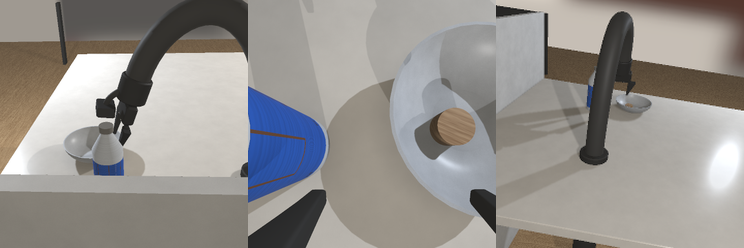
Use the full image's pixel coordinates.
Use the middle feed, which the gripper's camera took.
3cm — is the bottle at (257,144) closer than that to the camera?
A. Yes
B. No
B
Tell me if the point at (437,24) is farther away than the cylinder at (453,127).
A. Yes
B. No
A
how far is the cylinder at (453,127) from the point at (467,18) in real life
A. 58.6cm
B. 14.6cm
C. 29.3cm
B
Which lies at the greater depth: the point at (358,243) or the point at (467,18)?
A. the point at (358,243)
B. the point at (467,18)
B
Of the point at (392,114) and the point at (372,107), which lies nearer to the camera?
A. the point at (392,114)
B. the point at (372,107)
A
Distance, the bottle at (257,144) to the point at (358,243)?
A. 3.1cm
B. 6.7cm
C. 14.6cm
C
Along the viewing direction, how far away is the point at (340,190)?
A. 16.5cm
B. 27.1cm
A
Depth to the point at (367,60), please.
A. 18.7cm
B. 53.1cm
C. 31.5cm
D. 11.1cm
A
